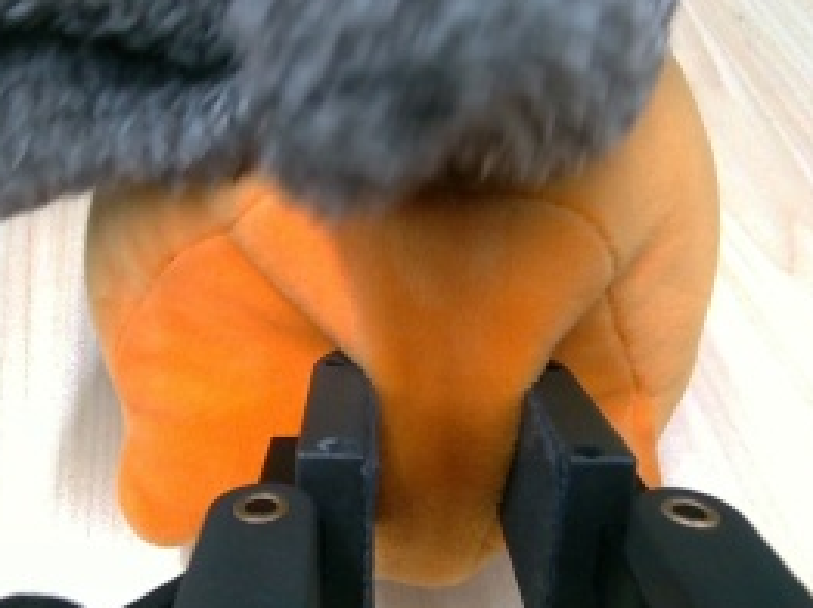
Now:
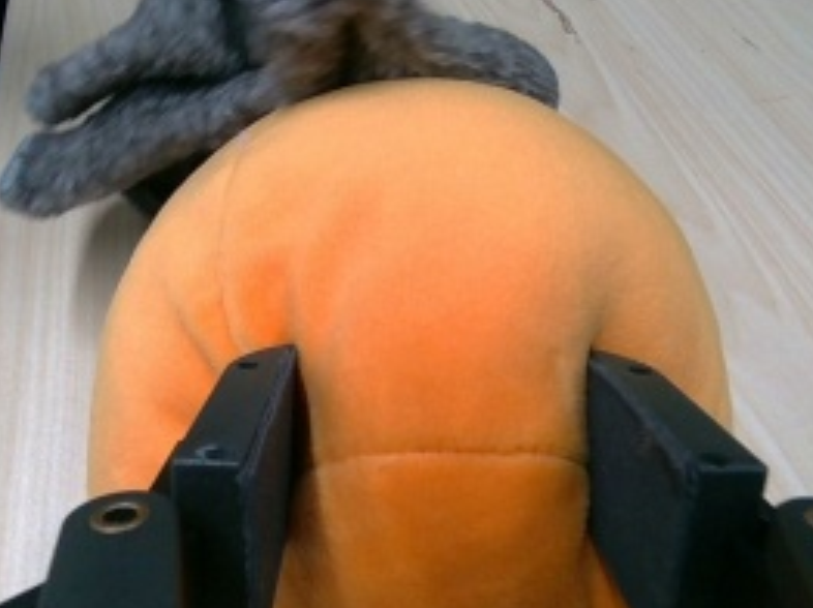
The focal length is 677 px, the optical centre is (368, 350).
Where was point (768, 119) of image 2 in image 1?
out of view
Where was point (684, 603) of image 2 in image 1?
on the gripper
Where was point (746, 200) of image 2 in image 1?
out of view
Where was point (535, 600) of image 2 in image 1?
out of view
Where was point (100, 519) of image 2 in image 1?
on the gripper
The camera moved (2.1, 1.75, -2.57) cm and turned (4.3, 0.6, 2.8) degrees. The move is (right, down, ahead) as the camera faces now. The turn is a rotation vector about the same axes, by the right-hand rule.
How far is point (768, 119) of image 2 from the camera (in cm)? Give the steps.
Same point in image 1: out of view, so can't triangulate
Depth by eye ≈ 28.3 cm
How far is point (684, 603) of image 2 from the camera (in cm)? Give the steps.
Same point in image 1: it moves with the camera, so can't triangulate
Depth by eye ≈ 7.2 cm
